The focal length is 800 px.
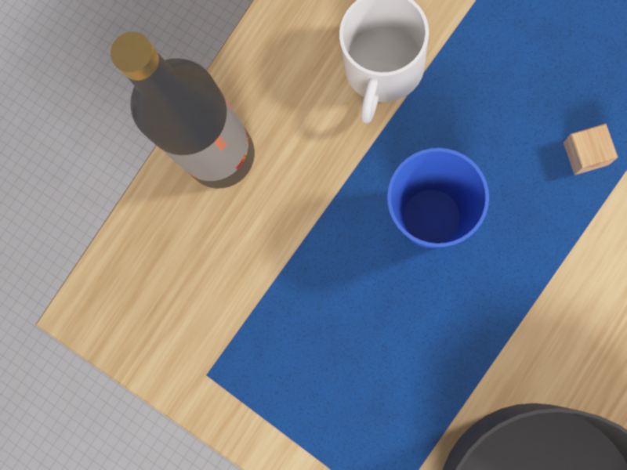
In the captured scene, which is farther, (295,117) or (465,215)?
(295,117)

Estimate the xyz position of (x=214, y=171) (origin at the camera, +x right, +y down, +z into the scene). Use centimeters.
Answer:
(-9.6, -6.2, 78.0)

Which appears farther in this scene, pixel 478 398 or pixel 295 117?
pixel 295 117

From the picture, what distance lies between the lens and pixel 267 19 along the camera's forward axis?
0.878 meters

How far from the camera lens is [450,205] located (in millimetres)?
827

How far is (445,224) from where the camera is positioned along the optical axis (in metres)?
0.825

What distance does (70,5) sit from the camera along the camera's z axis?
1.679m

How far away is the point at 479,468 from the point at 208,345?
298 millimetres

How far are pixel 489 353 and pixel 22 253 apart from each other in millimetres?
1112

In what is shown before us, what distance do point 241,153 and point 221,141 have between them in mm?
75

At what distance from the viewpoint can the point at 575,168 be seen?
81.3 centimetres

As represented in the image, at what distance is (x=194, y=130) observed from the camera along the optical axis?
0.665 m

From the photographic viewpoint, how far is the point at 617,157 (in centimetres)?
78.7

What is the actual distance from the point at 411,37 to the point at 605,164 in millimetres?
241

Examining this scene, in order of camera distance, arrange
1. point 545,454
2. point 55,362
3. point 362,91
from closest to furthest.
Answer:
1. point 545,454
2. point 362,91
3. point 55,362

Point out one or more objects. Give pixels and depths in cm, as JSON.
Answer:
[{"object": "mug", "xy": [383, 50], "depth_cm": 85.6}, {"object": "cube", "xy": [590, 149], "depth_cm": 79.0}, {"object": "cup", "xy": [438, 197], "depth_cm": 82.9}, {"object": "bottle", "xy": [184, 113], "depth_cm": 64.6}]

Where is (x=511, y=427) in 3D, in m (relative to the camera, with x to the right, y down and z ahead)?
(0.195, 0.189, 0.791)

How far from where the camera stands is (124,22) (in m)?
1.662
